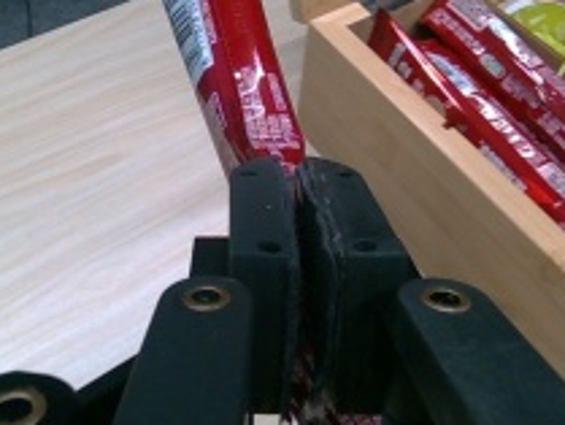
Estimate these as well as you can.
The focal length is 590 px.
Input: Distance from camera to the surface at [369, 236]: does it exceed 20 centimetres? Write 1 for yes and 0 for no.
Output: 0
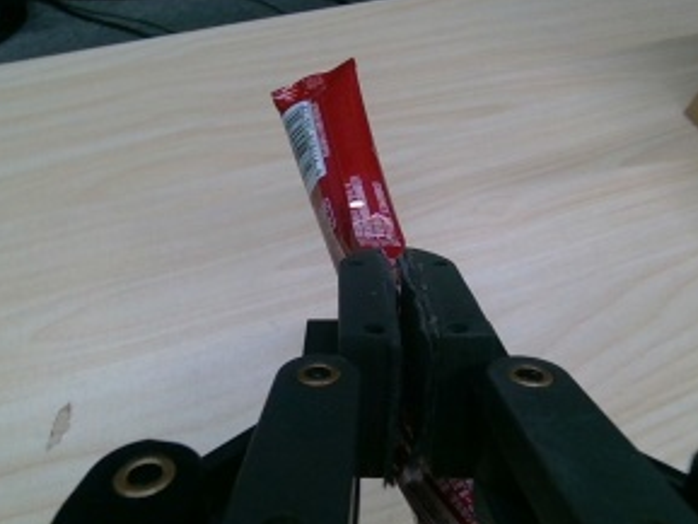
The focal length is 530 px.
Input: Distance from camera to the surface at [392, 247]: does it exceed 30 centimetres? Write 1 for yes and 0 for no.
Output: 0
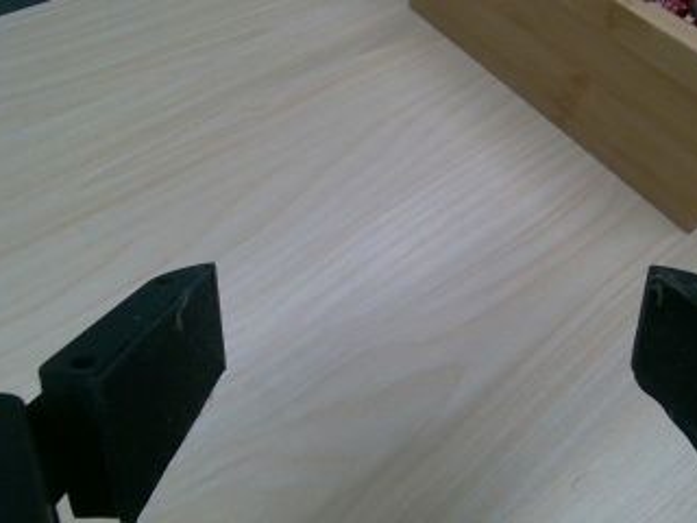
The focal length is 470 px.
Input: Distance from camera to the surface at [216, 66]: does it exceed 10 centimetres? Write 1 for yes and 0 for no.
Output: 1
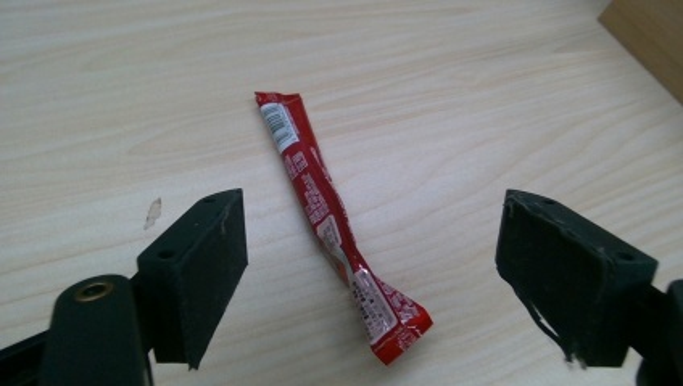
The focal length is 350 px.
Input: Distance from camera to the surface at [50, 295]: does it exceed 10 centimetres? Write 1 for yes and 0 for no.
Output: 1
